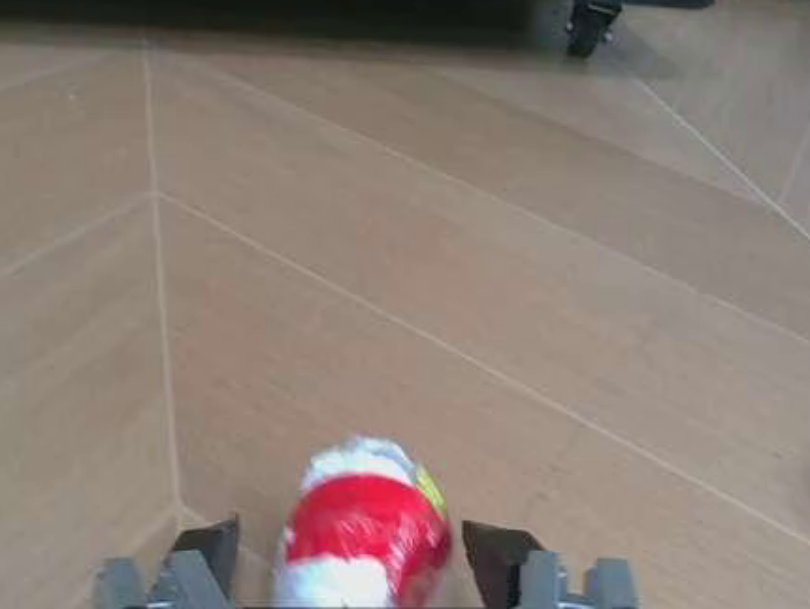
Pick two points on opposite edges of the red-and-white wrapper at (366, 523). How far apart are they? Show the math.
Real size ≈ 4.6 cm
Edge pixels: (287, 523), (449, 523)
Size in pixels = 449 - 287 = 162 px
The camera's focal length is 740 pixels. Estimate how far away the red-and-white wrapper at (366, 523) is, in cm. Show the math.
Depth = focal length · real size / size in pixels = 740 · 4.6 / 162 = 21.0 cm
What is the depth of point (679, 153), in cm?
51.3
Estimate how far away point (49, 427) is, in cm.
26.5
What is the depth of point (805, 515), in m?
0.288
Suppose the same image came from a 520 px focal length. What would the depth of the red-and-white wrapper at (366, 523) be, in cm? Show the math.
Depth = focal length · real size / size in pixels = 520 · 4.6 / 162 = 14.8 cm
